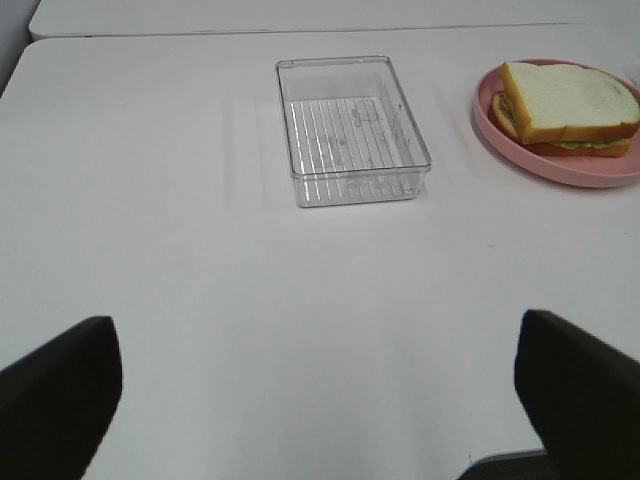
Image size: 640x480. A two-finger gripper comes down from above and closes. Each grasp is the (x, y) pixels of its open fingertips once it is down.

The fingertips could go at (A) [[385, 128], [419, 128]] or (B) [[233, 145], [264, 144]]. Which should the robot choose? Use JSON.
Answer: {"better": "A", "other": "misses"}

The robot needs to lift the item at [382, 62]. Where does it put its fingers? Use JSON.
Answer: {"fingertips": [[386, 143], [426, 138]]}

